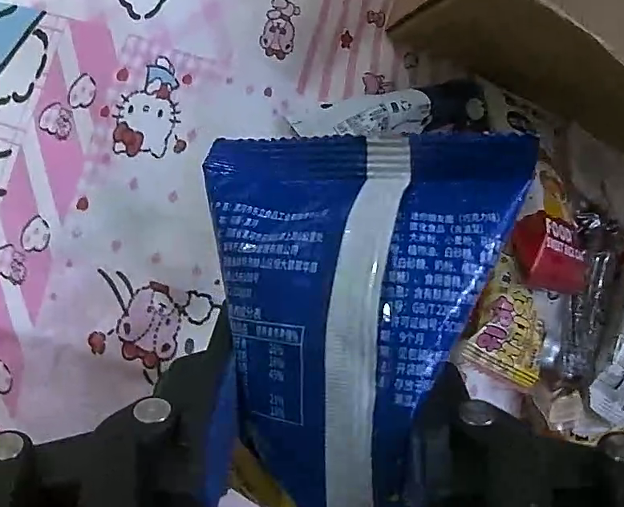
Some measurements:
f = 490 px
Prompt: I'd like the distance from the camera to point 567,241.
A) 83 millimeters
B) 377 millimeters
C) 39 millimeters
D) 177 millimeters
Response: D

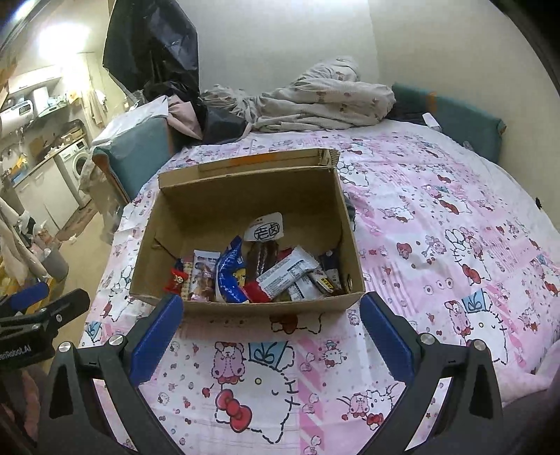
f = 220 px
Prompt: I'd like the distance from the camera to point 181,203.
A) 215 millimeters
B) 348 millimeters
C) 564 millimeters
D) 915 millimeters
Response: B

